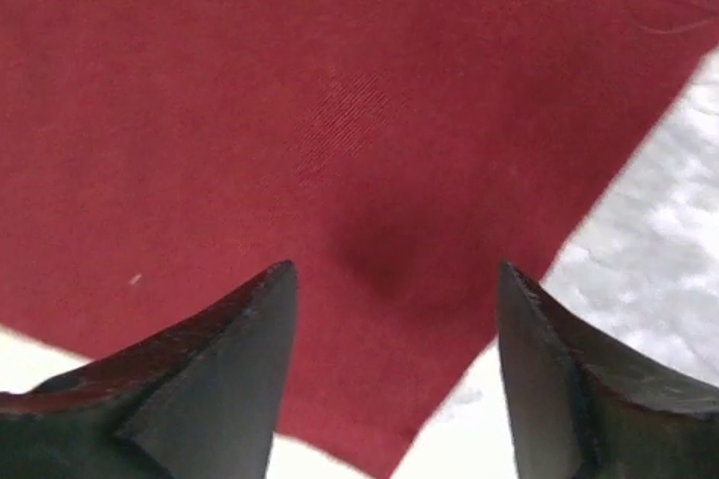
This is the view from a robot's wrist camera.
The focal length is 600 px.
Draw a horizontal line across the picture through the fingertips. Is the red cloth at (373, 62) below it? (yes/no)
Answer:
No
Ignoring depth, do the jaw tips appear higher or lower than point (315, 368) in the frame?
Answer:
Higher
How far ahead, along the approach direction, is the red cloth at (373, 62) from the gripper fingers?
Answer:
0.04m
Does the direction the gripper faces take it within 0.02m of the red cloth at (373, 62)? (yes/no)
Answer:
No
